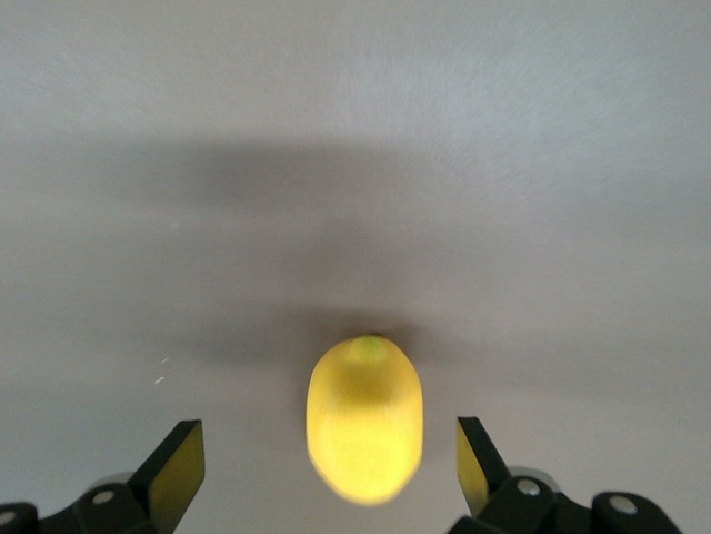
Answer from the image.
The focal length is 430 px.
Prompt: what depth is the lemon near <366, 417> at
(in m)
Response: approx. 0.189 metres

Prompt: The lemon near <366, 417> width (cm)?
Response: approx. 5.5 centimetres

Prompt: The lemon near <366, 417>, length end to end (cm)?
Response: approx. 8.0 centimetres

